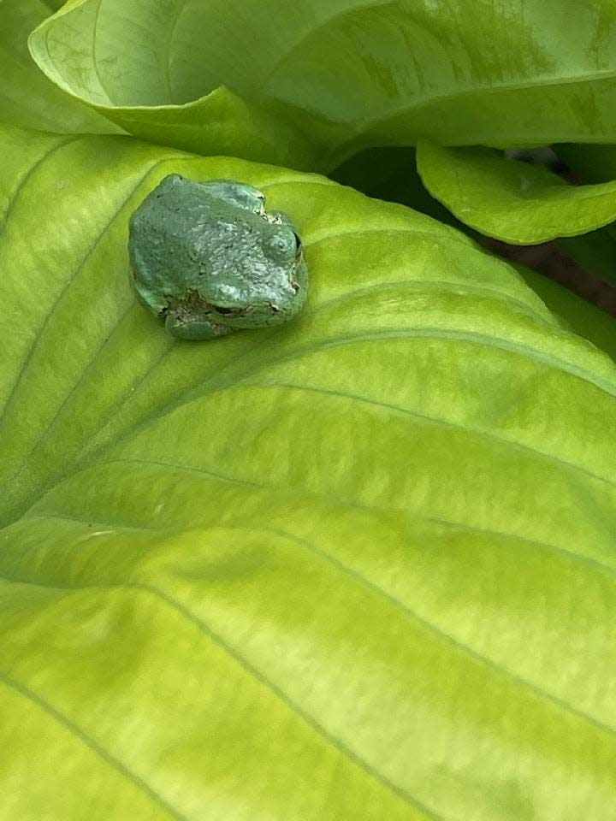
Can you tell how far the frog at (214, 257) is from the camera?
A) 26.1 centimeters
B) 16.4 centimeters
A)
